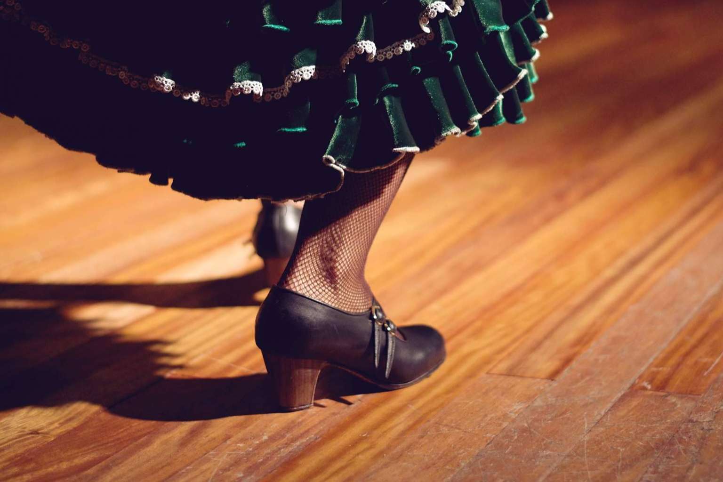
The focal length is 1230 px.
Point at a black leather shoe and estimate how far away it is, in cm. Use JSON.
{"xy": [338, 345], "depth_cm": 139.8}
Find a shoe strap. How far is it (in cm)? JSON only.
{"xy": [378, 329], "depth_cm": 143.5}
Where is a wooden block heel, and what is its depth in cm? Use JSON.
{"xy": [293, 380], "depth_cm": 140.7}
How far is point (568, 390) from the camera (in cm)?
142.0
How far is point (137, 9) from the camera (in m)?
1.25
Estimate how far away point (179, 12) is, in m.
1.24
